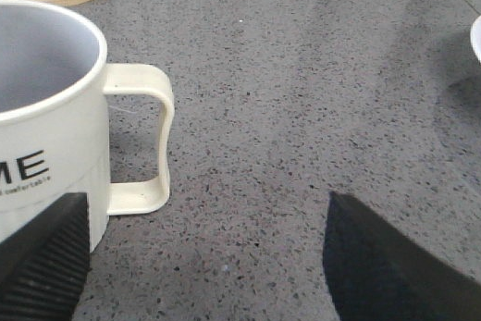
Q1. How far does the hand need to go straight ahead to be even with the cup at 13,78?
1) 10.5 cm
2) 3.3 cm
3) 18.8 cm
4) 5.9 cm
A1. 1

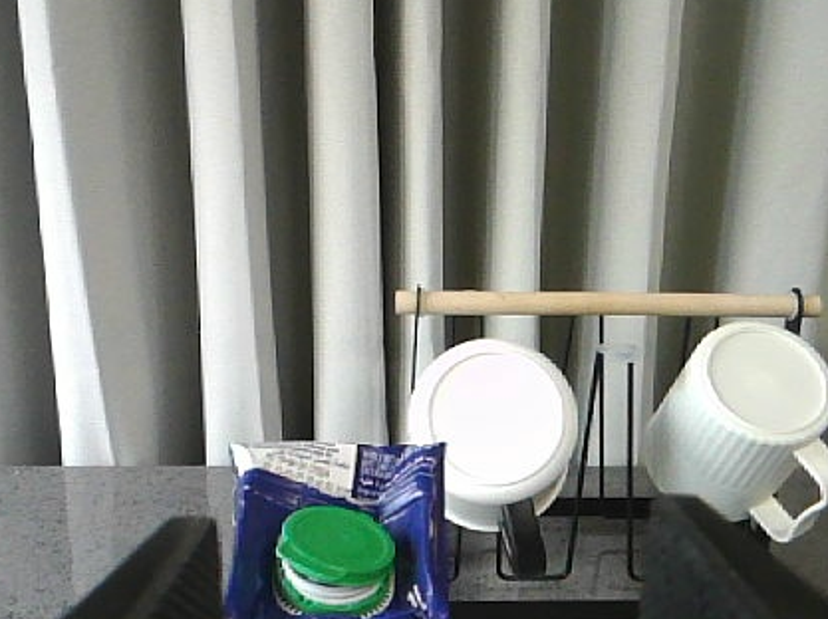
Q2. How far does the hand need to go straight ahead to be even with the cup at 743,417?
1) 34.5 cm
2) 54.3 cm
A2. 1

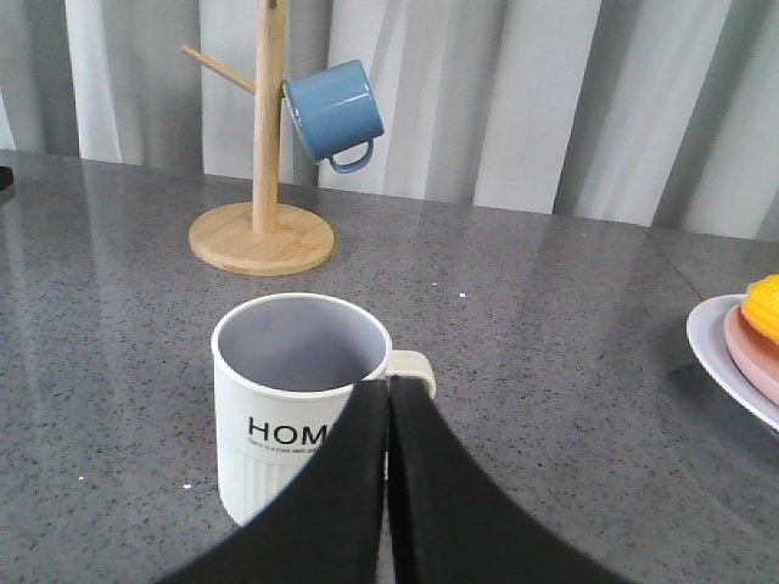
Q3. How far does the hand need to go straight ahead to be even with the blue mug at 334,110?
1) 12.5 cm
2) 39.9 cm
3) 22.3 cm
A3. 2

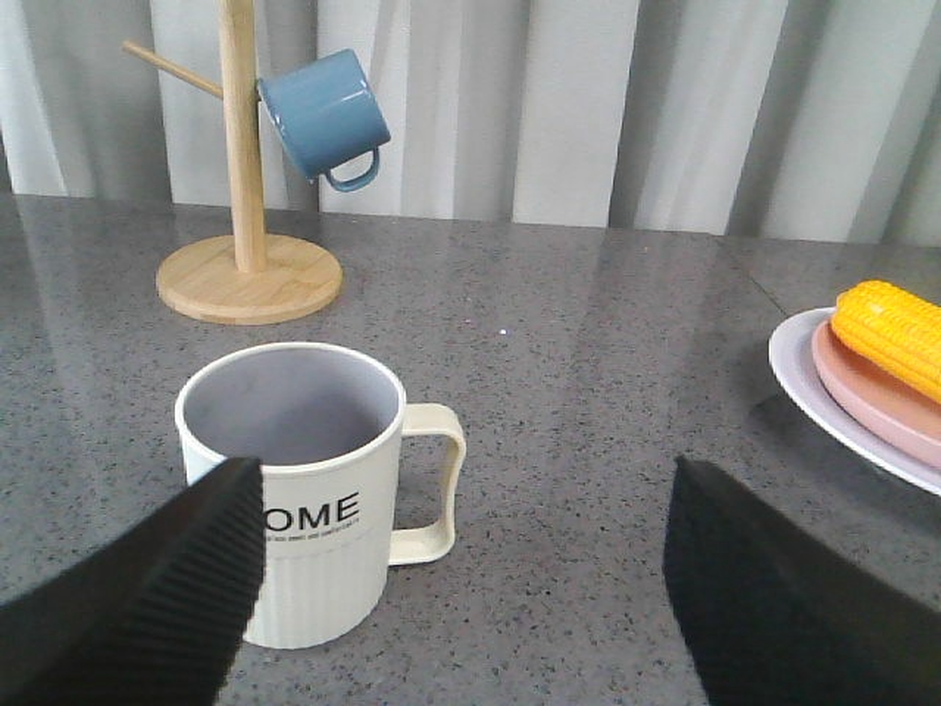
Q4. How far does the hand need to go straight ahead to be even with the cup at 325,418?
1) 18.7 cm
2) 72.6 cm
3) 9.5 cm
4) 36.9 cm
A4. 1

